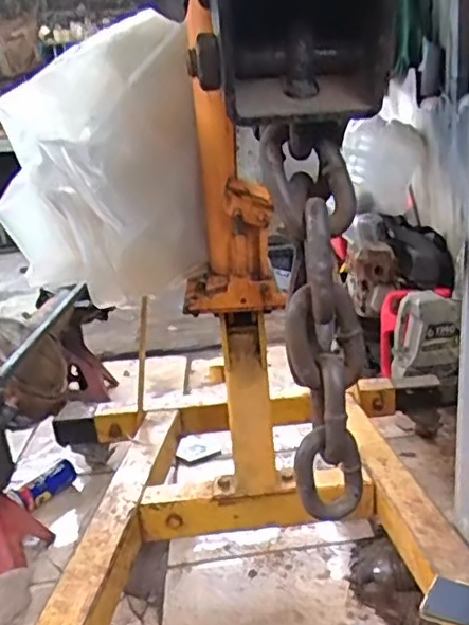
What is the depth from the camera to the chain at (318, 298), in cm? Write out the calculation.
Edges: (302, 125), (344, 519)
Physical span across the view ≈ 18.5 cm
Span in the image = √((344 − 302)² + (519 − 125)²) = 396 px
Focal length ≈ 660 px
Distance = focal length × physical span / span in the image = 660 × 18.5 / 396 = 30.8 cm
